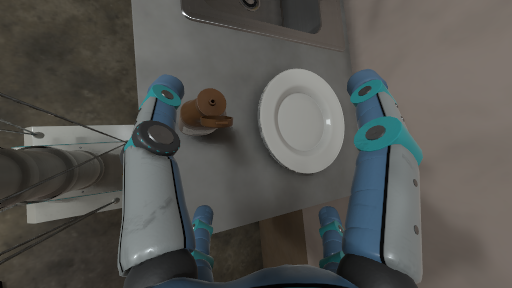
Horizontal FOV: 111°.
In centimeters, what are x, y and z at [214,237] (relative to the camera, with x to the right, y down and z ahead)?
(-28.8, 64.9, 124.7)

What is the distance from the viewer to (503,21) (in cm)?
33.3

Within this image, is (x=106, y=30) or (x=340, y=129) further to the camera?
(x=106, y=30)

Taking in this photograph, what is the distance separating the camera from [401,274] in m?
0.037

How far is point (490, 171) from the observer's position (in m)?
0.358

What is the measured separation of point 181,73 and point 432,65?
0.578 metres

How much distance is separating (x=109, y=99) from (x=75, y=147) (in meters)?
0.387

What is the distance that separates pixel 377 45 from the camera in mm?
532

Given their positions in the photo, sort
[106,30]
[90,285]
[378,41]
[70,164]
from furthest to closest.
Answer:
[106,30] → [90,285] → [70,164] → [378,41]

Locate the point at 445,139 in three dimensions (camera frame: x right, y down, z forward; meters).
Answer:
(0.437, -0.010, 0.414)

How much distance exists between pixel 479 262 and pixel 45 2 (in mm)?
2011

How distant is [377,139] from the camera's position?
57mm

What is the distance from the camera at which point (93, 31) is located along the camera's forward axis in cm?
106.0

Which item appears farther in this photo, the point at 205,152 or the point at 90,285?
the point at 90,285

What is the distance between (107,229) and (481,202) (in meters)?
1.495

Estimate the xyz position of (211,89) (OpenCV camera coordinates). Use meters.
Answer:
(-0.057, -0.070, 0.231)

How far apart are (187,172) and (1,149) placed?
443mm

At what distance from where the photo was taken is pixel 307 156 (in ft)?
1.506

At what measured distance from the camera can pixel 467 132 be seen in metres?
0.382

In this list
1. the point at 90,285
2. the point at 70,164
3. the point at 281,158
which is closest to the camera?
the point at 281,158

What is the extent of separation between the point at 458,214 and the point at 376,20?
0.547 metres

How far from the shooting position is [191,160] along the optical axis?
0.370 metres

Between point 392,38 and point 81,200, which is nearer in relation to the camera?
point 392,38
